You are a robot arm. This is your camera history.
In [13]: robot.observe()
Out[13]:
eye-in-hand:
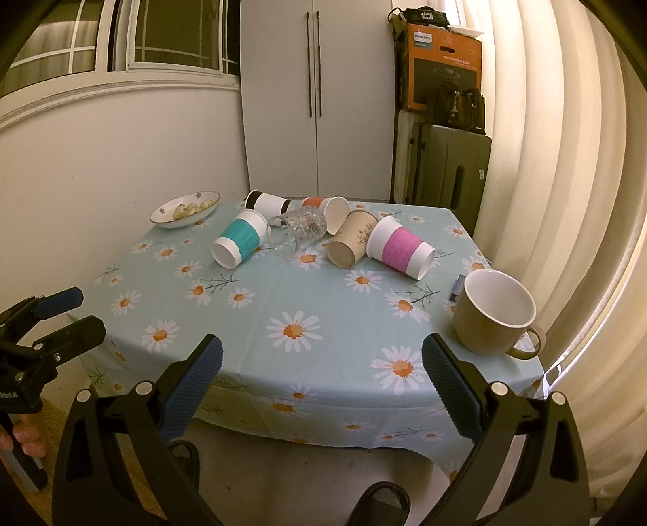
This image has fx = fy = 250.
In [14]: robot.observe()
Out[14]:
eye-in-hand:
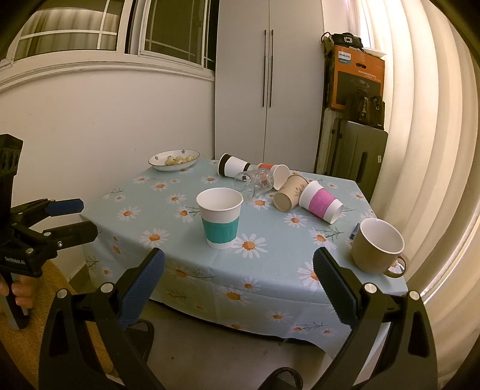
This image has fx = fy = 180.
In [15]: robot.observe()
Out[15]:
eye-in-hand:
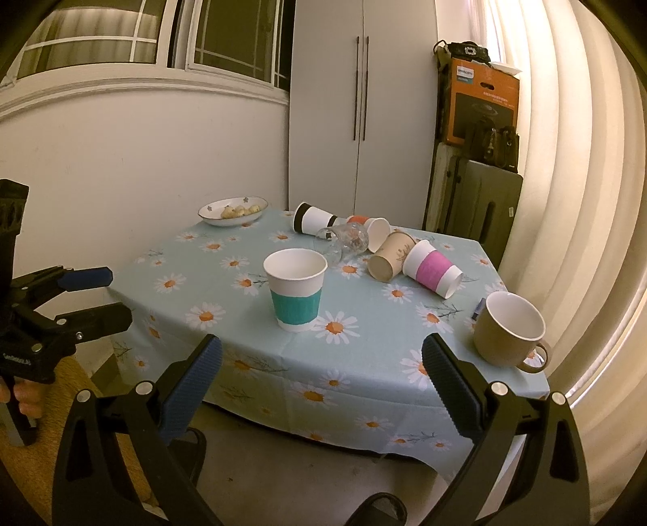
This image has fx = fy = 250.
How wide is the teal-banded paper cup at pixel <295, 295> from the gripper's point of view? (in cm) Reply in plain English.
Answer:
The span of the teal-banded paper cup at pixel <295, 295> from edge to edge is 6.3 centimetres.
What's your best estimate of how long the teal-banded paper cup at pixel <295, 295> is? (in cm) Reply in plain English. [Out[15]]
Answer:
In the real world, the longest dimension of the teal-banded paper cup at pixel <295, 295> is about 9.8 centimetres.
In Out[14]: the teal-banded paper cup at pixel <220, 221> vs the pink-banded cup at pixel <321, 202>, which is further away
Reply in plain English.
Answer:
Of the teal-banded paper cup at pixel <220, 221> and the pink-banded cup at pixel <321, 202>, the one with the larger depth is the pink-banded cup.
